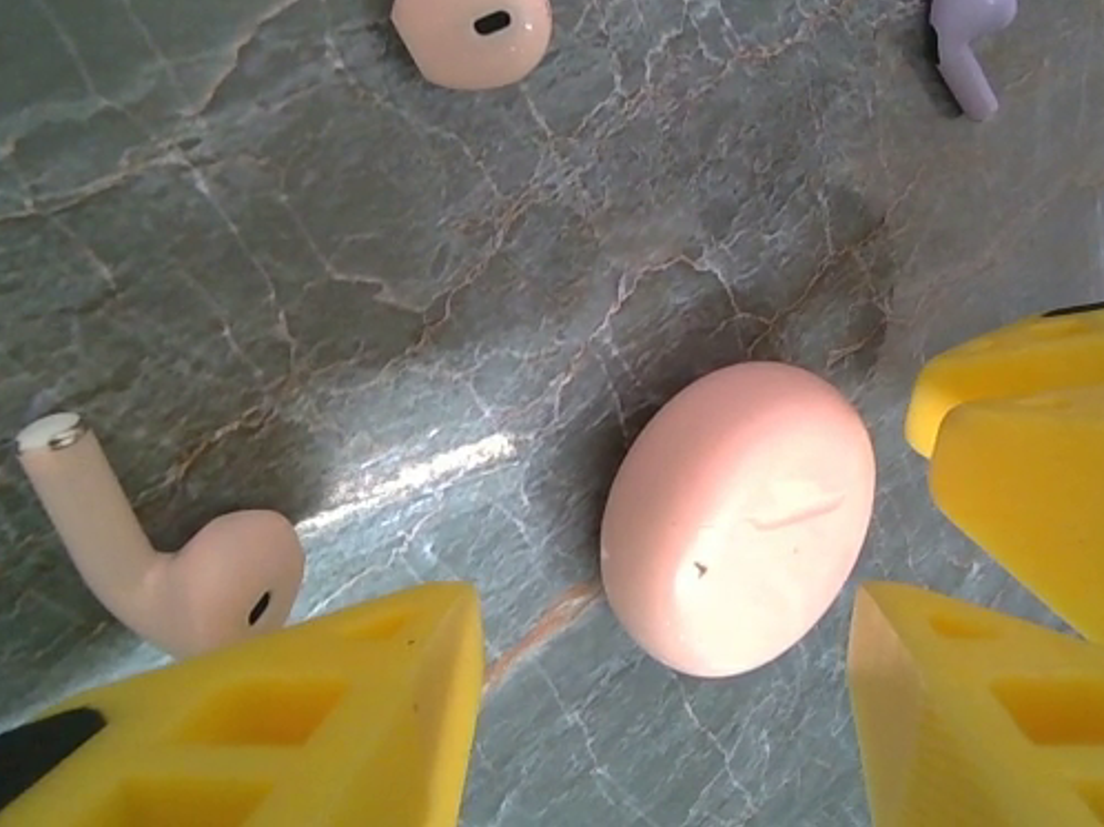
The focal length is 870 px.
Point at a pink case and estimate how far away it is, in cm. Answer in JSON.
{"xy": [741, 519], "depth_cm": 12.2}
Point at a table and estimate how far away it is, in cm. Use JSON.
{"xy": [220, 209], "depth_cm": 8.9}
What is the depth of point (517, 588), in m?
0.126
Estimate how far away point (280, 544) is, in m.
0.094
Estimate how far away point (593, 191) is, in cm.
11.8
